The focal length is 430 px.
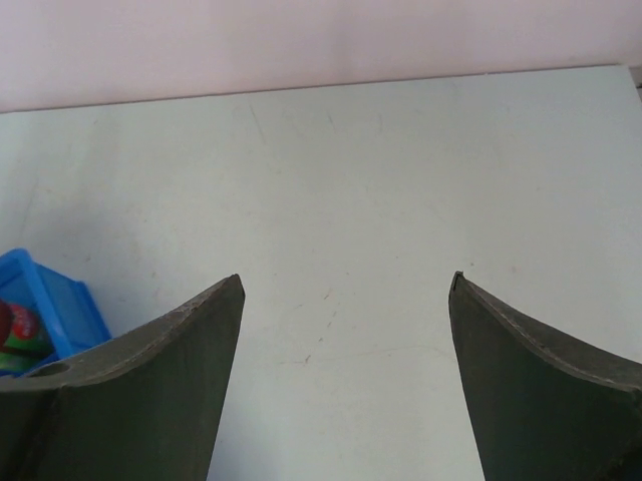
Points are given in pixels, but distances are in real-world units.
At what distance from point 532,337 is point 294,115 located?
440 mm

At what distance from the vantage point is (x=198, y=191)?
470mm

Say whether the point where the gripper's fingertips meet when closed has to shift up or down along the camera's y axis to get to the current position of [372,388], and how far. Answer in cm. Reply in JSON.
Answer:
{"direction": "down", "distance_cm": 11.1}

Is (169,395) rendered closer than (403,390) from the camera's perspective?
Yes

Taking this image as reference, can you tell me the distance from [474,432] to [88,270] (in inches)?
17.03

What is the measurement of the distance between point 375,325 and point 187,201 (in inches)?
9.31

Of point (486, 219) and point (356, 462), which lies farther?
point (486, 219)

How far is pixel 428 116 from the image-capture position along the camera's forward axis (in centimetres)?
47.2

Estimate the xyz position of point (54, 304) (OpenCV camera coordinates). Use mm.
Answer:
(-209, 50, 352)

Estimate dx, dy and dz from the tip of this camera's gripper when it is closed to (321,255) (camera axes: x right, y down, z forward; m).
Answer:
(-0.007, -0.003, 0.276)

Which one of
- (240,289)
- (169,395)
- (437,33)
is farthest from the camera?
(437,33)

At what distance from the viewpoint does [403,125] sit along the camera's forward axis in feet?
1.545

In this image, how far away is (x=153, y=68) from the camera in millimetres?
489

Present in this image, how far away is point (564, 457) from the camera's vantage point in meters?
0.071

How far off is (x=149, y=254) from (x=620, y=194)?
1.563 ft

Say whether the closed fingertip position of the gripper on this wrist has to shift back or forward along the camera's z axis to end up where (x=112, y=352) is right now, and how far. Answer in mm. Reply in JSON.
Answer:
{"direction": "back", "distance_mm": 63}

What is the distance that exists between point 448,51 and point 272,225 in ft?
0.889

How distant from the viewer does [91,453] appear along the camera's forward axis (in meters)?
0.064

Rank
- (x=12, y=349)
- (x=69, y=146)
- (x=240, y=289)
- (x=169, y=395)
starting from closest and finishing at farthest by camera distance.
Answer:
(x=169, y=395) < (x=240, y=289) < (x=12, y=349) < (x=69, y=146)

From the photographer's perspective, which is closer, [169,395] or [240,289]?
[169,395]

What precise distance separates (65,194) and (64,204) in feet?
0.040

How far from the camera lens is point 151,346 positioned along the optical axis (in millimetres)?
89

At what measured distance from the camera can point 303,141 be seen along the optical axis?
1.568 feet

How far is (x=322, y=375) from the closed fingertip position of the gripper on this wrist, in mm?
254

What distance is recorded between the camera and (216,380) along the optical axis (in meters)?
0.121

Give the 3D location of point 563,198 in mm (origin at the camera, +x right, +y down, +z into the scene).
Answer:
(242, -42, 416)

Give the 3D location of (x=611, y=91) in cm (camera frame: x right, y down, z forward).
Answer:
(32.2, -16.6, 45.6)
